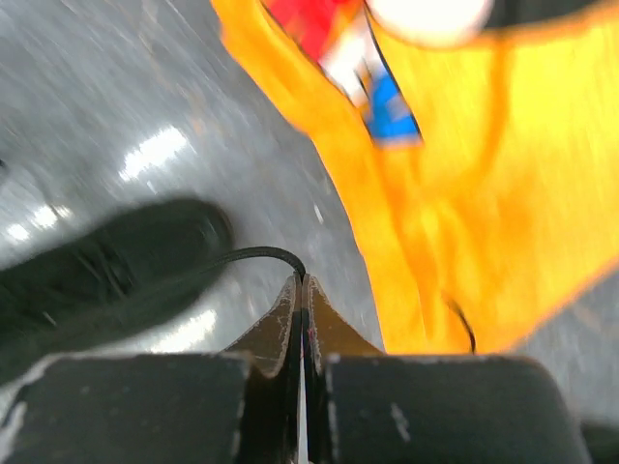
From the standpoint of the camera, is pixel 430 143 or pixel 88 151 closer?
pixel 430 143

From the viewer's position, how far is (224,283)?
35.0 cm

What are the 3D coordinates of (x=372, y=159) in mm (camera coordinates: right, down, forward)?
(57, -64, 331)

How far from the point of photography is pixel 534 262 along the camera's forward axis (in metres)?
0.291

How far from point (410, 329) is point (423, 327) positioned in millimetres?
13

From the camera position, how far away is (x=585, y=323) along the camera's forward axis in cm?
41.3

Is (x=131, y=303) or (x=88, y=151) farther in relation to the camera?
(x=88, y=151)

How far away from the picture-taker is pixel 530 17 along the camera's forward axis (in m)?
0.223

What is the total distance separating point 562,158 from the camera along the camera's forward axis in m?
0.247

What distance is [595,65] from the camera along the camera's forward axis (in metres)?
0.225

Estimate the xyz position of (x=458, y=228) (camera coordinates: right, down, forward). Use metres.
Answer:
(0.122, -0.003, 0.303)

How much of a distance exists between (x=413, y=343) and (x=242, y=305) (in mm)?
166

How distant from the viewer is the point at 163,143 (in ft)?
1.102

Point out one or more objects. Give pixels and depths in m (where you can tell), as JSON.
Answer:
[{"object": "thin black lace", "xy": [242, 253]}, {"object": "orange pillow", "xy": [464, 194], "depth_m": 0.283}]

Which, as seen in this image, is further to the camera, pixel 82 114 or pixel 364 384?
pixel 82 114

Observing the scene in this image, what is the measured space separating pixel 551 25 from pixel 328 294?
10.37 inches

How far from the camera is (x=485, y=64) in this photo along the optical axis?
237 millimetres

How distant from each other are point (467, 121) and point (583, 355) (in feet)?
1.086
